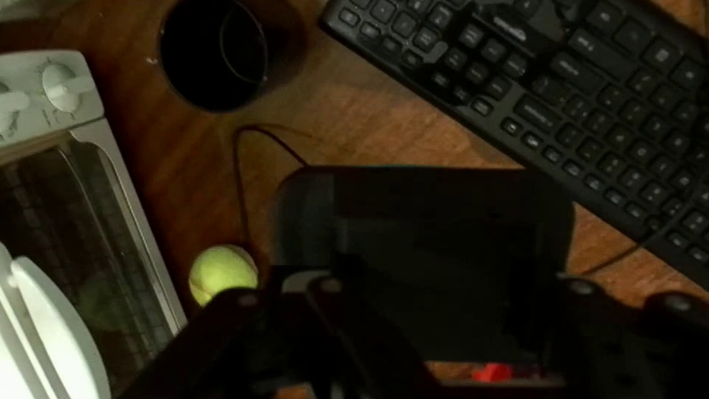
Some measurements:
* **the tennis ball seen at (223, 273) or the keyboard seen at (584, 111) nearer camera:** The keyboard.
